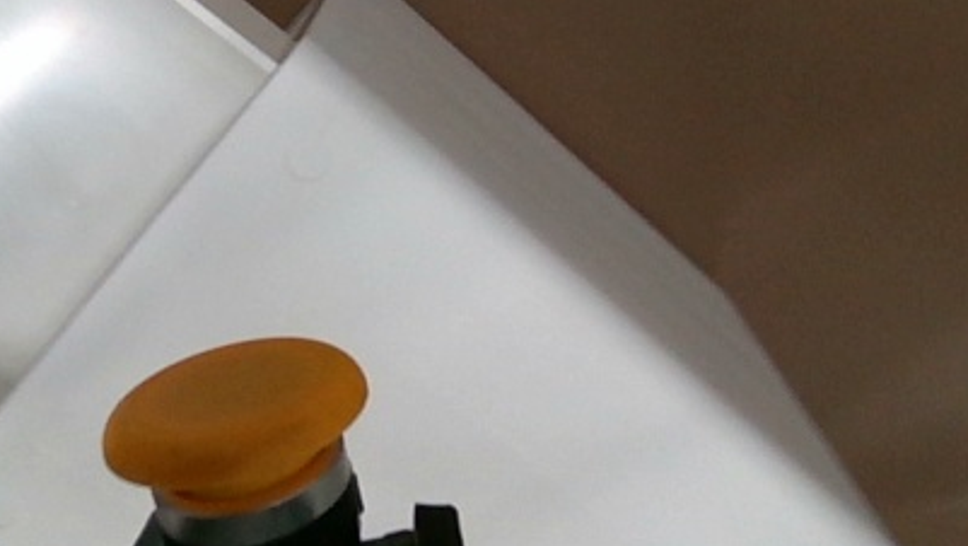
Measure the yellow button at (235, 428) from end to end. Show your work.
Real span: about 3.8 cm
Edges: (107, 461), (364, 397)
Span in pixels = sqrt((364 - 107)^2 + (461 - 397)^2) = 265 px
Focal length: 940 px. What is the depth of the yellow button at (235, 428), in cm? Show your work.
Distance = focal length * real span / span in pixels = 940 * 3.8 / 265 = 13.5 cm
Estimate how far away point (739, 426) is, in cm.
37.2
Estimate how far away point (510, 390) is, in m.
0.372
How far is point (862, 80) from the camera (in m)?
0.601
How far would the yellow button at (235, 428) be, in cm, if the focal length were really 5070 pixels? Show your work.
Distance = focal length * real span / span in pixels = 5070 * 3.8 / 265 = 72.7 cm
